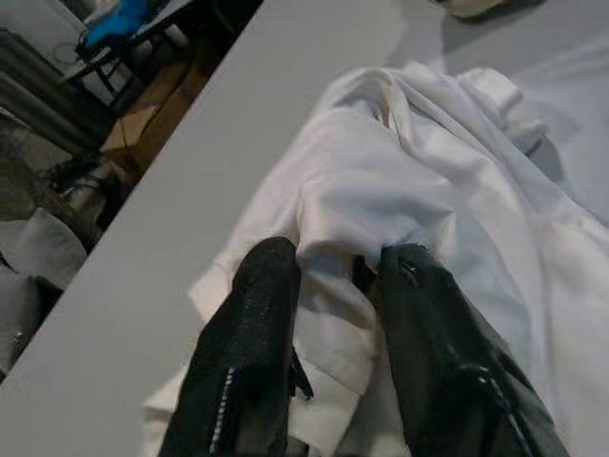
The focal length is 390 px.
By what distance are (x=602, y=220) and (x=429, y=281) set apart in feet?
0.46

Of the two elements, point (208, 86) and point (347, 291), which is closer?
point (347, 291)

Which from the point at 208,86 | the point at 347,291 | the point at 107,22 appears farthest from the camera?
the point at 107,22

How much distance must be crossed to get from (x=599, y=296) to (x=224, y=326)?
0.15m

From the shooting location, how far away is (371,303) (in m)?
0.10

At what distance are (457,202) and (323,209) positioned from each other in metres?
0.05

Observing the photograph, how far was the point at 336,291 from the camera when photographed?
9.5 centimetres

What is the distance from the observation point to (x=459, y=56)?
0.909ft

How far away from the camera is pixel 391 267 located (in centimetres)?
8.4

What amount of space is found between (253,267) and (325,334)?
3.4cm

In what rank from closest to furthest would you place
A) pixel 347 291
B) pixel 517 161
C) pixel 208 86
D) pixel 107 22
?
pixel 347 291, pixel 517 161, pixel 208 86, pixel 107 22

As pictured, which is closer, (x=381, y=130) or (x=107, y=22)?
(x=381, y=130)

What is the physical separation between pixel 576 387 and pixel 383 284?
95 millimetres

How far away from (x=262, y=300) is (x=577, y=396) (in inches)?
4.82

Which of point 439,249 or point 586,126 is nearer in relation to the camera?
point 439,249

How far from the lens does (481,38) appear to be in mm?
274

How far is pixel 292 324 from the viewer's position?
0.07m

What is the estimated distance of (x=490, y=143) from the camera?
0.585 ft

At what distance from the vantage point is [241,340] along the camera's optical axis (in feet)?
0.20

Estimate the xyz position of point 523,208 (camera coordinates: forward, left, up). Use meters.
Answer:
(0.150, -0.087, 0.010)

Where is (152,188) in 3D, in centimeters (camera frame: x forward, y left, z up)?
(47.5, 18.7, 5.5)

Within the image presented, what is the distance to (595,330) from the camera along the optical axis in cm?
13.6

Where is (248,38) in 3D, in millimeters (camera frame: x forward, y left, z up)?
(569, 82, 291)
